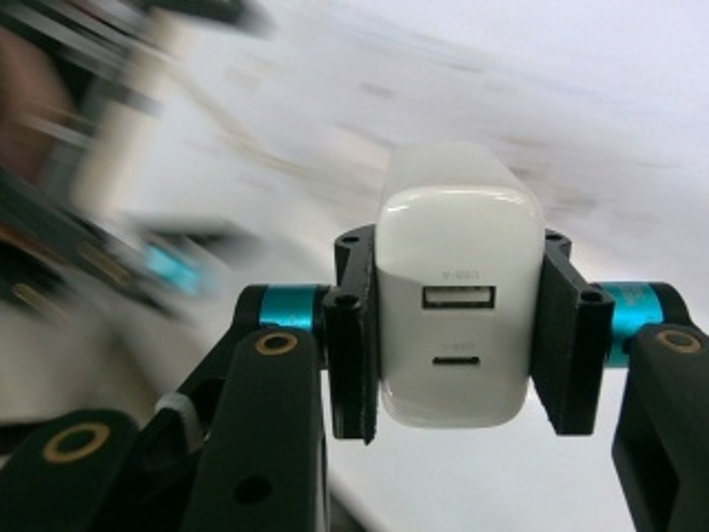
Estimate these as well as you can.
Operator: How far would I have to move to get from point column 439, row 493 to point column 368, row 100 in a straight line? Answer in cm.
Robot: roughly 27.3 centimetres
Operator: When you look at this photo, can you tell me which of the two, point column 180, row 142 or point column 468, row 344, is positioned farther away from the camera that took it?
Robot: point column 180, row 142
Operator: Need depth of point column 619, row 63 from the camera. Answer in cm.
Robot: roughly 26.0 centimetres
